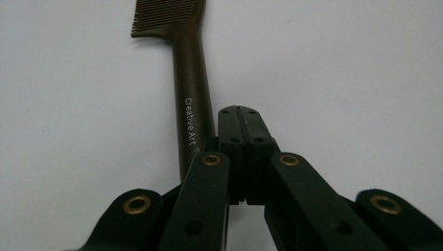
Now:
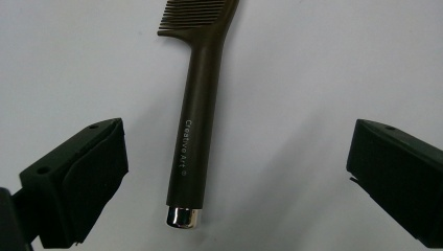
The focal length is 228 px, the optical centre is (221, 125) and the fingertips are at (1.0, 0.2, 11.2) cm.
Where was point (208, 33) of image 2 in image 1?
[187, 24]
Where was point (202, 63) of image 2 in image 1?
[187, 47]
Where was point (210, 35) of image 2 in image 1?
[189, 25]
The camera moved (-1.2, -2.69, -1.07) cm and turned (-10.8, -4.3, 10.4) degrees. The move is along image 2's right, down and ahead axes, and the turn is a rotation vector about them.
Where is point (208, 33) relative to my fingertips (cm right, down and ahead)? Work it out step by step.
Match in image 1: (187, 24)
Lens distortion: small
Corrected for the turn = (187, 24) rotated by (10.8, 4.3, -10.4) degrees = (178, -24)
Disparity in y = -24 - 33 = -57 px
Pixels from centre = -24 - 125 = -149 px
Depth = (focal length · move down - pixels from centre · move ahead) / disparity = (228 · (-2.69) - (-149) · (-1.07)) / (-57) = (-613.32 - 159.43) / (-57) = -772.75 / (-57) = 13.6 cm
Right of the camera = (x - centre x) · depth / focal length = (208 - 221) · 13.6 / 228 = -0.8 cm
Down from the camera = (y - centre y) · depth / focal length = (33 - 125) · 13.6 / 228 = -5.5 cm
Offset = (right, down, depth) - fingertips = (-0.8, -5.5, 13.6) - (1.0, 0.2, 11.2) = (-1.8, -5.7, 2.4) cm
Between the fingers? no
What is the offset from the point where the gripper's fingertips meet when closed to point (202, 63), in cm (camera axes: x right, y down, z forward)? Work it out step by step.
Match in image 1: (187, 47)
Lens distortion: small
Corrected for the turn = (187, 47) rotated by (10.8, 4.3, -10.4) degrees = (184, 3)
Disparity in y = 3 - 63 = -60 px
Pixels from centre = 3 - 125 = -122 px
Depth = (focal length · move down - pixels from centre · move ahead) / disparity = (228 · (-2.69) - (-122) · (-1.07)) / (-60) = (-613.32 - 130.54) / (-60) = -743.86 / (-60) = 12.4 cm
Right of the camera = (x - centre x) · depth / focal length = (202 - 221) · 12.4 / 228 = -1.0 cm
Down from the camera = (y - centre y) · depth / focal length = (63 - 125) · 12.4 / 228 = -3.4 cm
Offset = (right, down, depth) - fingertips = (-1.0, -3.4, 12.4) - (1.0, 0.2, 11.2) = (-2.0, -3.6, 1.2) cm
Between the fingers? no
